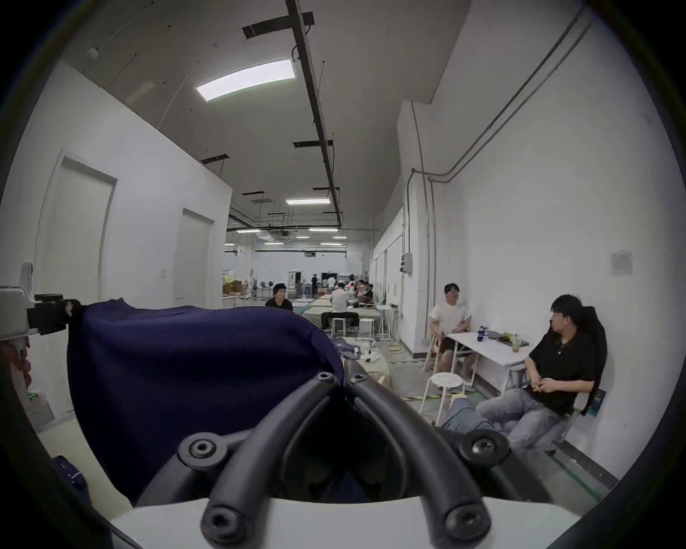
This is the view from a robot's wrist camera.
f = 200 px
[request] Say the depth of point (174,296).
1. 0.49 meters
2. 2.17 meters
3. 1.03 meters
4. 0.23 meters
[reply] 2. 2.17 meters
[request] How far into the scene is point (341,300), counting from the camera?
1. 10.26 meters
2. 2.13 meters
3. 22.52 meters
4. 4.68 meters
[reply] 4. 4.68 meters
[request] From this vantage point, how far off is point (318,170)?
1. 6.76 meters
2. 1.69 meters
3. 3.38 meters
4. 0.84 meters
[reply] 1. 6.76 meters
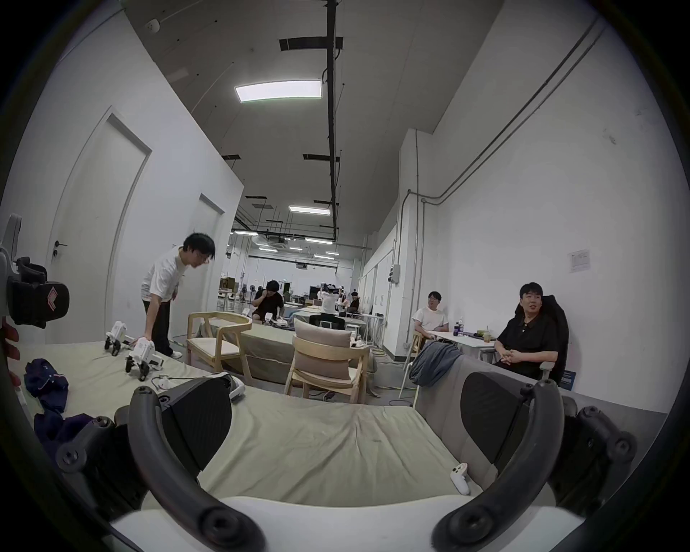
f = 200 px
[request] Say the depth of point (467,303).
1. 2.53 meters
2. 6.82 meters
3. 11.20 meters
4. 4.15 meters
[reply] 1. 2.53 meters
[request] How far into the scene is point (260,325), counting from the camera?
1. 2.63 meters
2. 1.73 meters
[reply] 1. 2.63 meters
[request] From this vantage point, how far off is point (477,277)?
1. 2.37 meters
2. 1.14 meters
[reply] 1. 2.37 meters
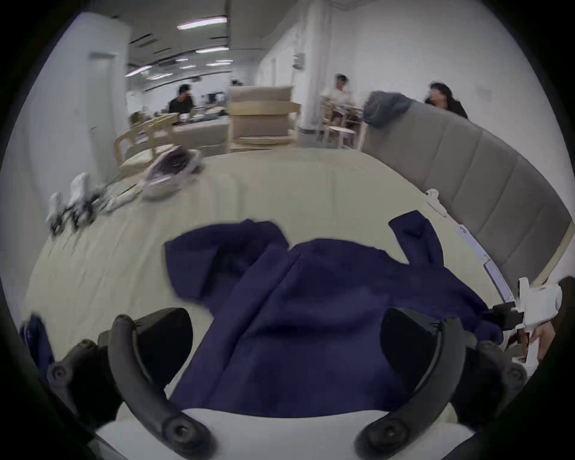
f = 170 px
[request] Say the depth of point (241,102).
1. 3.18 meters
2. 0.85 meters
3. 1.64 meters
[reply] 2. 0.85 meters
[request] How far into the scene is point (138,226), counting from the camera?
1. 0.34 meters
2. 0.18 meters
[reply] 1. 0.34 meters
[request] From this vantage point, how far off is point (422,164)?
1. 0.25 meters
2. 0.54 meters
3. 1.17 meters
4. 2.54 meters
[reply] 2. 0.54 meters
